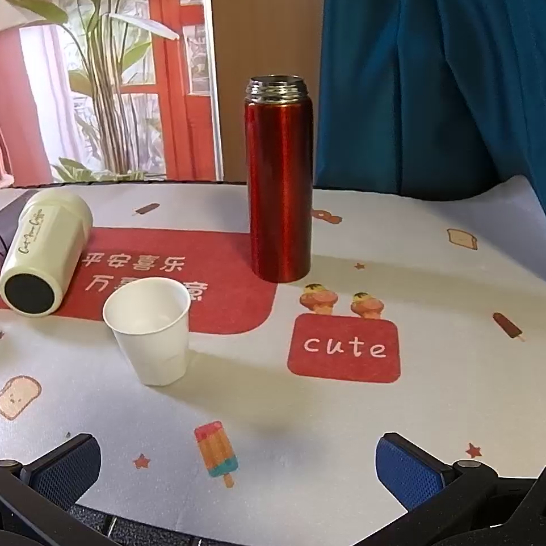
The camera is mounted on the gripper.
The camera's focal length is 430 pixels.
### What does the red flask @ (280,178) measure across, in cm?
5.9 cm

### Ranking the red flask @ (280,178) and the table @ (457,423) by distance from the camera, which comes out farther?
the red flask

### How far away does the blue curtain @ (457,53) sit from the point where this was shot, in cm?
34.3 cm

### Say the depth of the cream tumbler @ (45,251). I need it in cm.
37.8 cm

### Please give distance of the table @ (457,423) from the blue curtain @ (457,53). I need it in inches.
15.3 in

